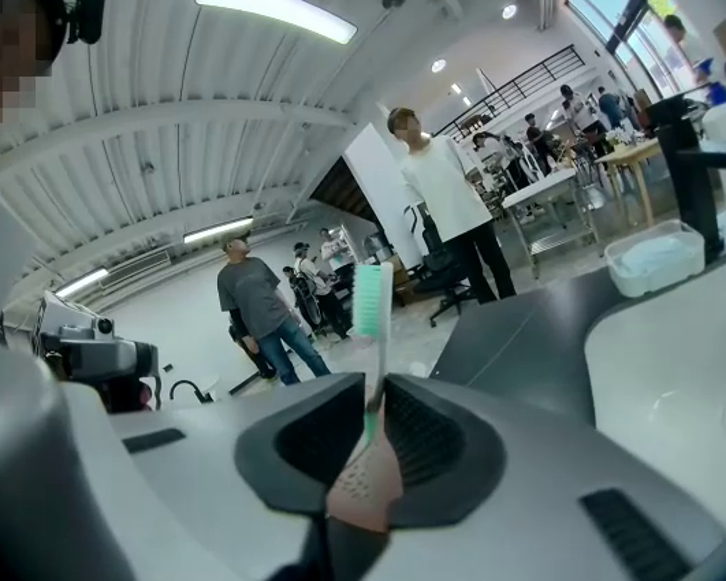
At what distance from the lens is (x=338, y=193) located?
13.529 feet

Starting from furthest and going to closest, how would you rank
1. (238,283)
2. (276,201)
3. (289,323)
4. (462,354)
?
(276,201) → (289,323) → (238,283) → (462,354)

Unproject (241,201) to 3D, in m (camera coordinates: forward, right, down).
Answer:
(2.839, -1.945, -1.373)

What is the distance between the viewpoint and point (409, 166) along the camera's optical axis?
3.783ft

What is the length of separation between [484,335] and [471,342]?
22mm

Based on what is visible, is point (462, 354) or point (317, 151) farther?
point (317, 151)

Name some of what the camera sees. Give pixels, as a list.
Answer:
- brush (373, 311)

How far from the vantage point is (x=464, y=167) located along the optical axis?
3.413 feet

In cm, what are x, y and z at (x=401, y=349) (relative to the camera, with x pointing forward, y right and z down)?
(198.2, 37.3, 58.4)

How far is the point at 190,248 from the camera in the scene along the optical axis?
322.3 cm

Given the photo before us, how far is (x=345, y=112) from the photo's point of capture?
86.00 inches

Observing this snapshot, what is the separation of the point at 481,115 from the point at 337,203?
19.248ft

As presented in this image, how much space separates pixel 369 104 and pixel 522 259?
2640mm

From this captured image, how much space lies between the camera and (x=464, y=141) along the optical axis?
5.199 metres

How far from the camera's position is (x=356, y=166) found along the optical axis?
9.304 feet

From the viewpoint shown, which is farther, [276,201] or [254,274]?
[276,201]

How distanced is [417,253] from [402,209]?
699 mm

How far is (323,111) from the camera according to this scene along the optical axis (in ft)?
6.421
